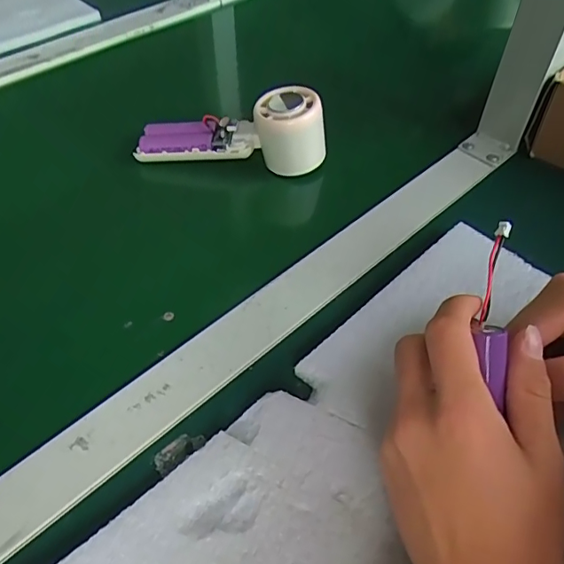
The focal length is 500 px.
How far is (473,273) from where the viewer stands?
347 millimetres

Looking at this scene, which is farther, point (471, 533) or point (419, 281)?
point (419, 281)

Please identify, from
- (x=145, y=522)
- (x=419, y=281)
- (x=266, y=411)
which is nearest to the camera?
(x=145, y=522)

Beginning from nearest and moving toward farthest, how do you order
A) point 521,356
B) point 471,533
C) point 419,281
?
point 471,533, point 521,356, point 419,281

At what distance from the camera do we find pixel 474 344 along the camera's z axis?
8.36 inches

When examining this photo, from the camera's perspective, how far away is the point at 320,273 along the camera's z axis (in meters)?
0.365

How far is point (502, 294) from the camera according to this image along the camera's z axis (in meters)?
0.340

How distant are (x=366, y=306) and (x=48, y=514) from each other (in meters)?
0.217

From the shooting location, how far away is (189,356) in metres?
0.319

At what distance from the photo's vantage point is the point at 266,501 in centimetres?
25.7

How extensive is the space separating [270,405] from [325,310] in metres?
0.082

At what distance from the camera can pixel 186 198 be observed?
477 mm

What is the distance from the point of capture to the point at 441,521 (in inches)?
7.84

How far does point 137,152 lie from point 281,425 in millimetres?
283

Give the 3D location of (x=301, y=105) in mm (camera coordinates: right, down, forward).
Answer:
(16, -143, 410)

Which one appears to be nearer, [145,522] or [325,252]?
[145,522]

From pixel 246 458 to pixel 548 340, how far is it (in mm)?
166

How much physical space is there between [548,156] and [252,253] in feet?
0.923

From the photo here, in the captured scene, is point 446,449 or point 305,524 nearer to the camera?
point 446,449

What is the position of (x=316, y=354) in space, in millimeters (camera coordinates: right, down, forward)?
(21, 44, 308)

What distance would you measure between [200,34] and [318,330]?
530 mm

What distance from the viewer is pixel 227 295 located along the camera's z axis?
0.553m

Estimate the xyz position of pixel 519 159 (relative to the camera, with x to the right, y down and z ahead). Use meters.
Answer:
(0.211, -0.109, 0.449)
